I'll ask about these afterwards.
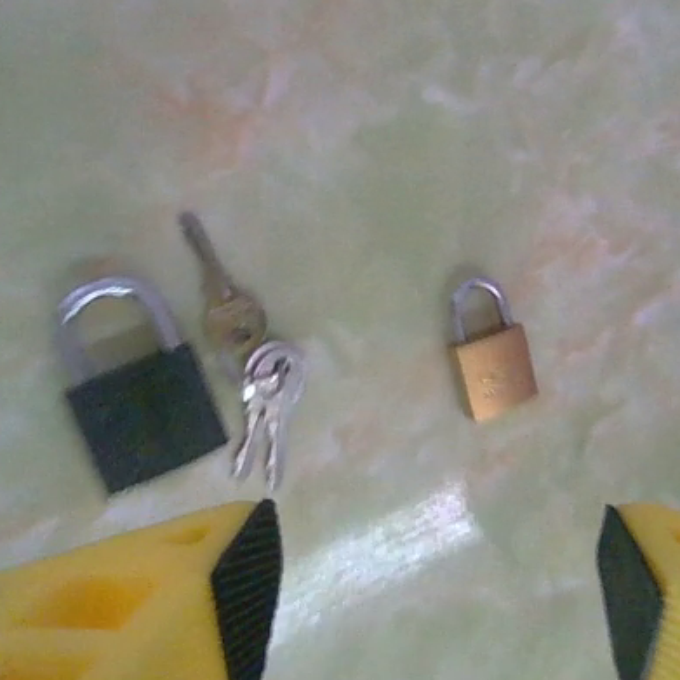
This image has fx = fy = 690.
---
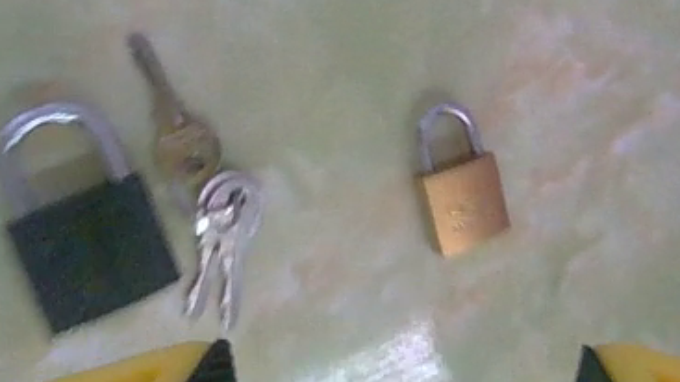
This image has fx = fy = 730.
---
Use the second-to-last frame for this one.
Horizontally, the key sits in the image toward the left.
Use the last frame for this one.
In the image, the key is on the left.
